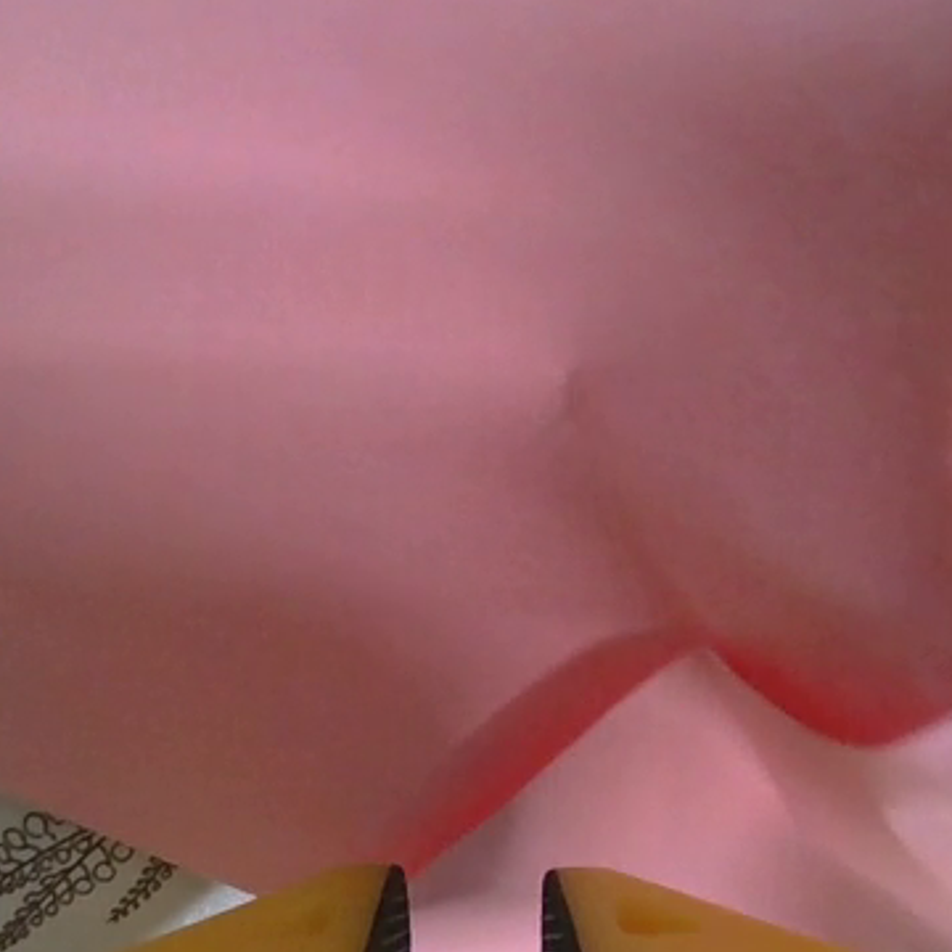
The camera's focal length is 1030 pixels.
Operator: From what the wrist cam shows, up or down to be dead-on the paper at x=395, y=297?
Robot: up
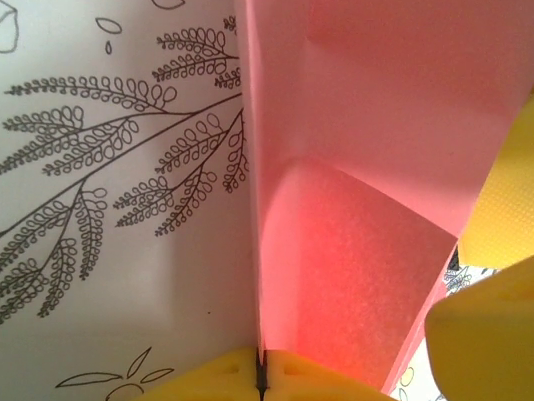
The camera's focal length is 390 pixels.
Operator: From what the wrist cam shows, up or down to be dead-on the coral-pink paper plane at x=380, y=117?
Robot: up
